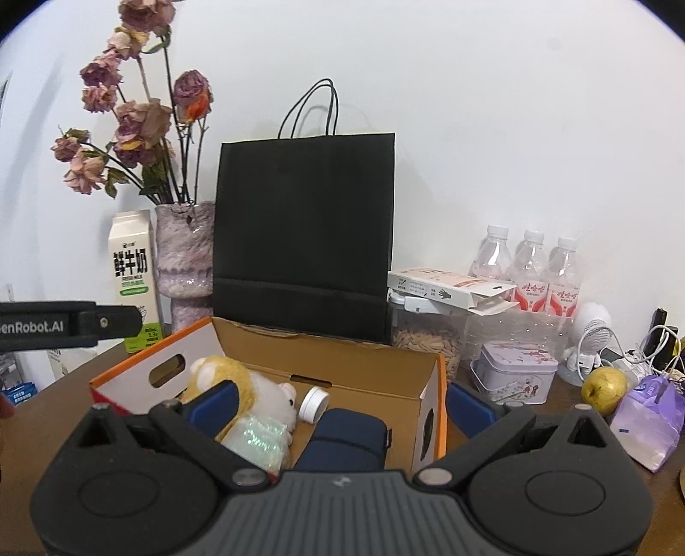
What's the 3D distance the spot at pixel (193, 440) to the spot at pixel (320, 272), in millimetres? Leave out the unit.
345
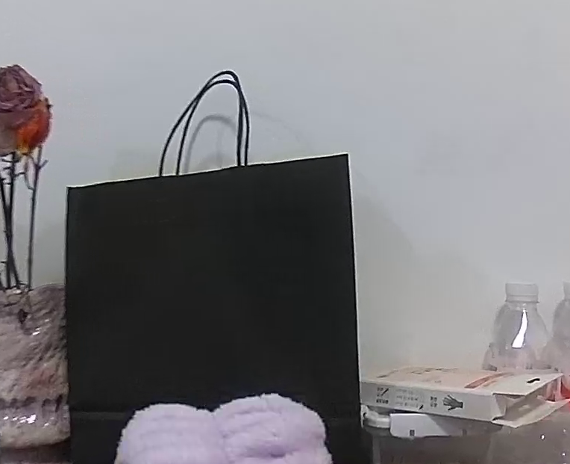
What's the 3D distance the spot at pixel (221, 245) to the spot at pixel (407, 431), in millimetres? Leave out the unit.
204
